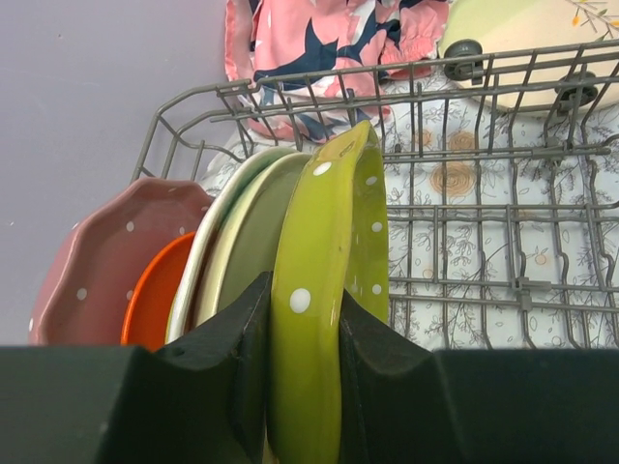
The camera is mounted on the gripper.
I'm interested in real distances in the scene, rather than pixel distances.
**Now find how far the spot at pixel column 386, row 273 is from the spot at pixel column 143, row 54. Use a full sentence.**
The spot at pixel column 143, row 54 and the spot at pixel column 386, row 273 sit about 283 mm from each other.

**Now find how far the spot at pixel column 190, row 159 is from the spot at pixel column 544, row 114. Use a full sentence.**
The spot at pixel column 544, row 114 and the spot at pixel column 190, row 159 sit about 349 mm from each other.

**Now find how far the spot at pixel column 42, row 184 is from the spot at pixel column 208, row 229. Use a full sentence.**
The spot at pixel column 208, row 229 and the spot at pixel column 42, row 184 sit about 243 mm from each other.

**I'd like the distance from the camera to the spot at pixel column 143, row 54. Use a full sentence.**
The range from the camera to the spot at pixel column 143, row 54 is 335 mm.

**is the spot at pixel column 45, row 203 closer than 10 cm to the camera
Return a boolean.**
False

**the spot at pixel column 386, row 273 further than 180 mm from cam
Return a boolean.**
True

